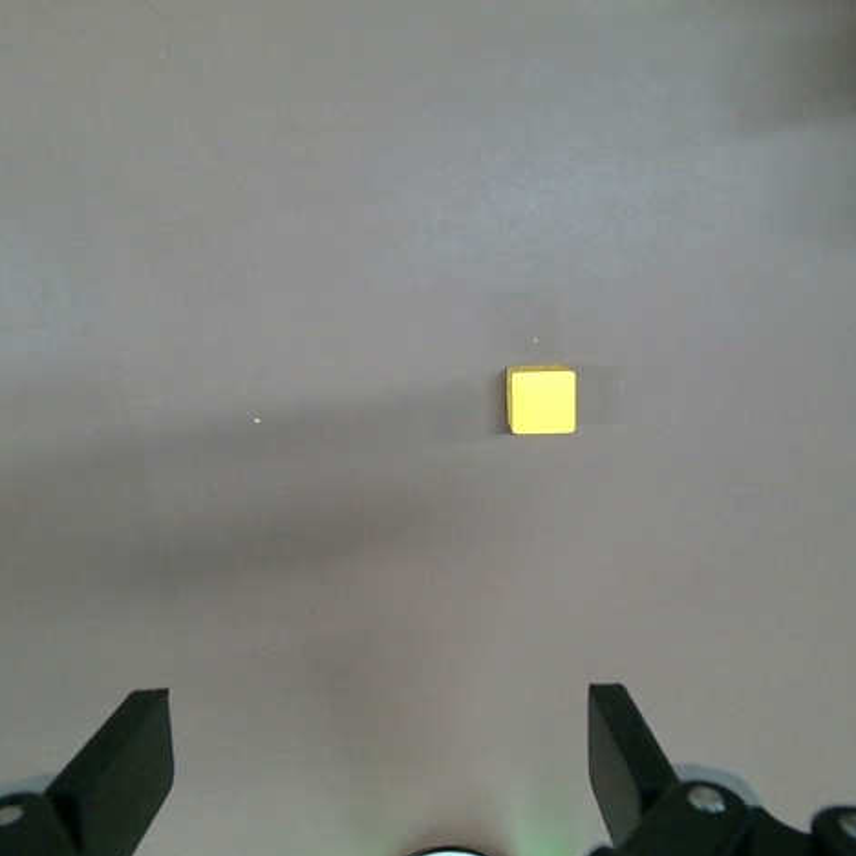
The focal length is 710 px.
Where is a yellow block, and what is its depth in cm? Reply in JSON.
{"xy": [542, 392], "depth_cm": 54.7}
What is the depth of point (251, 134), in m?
0.561
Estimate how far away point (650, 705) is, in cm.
65.5
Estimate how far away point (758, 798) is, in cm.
67.2
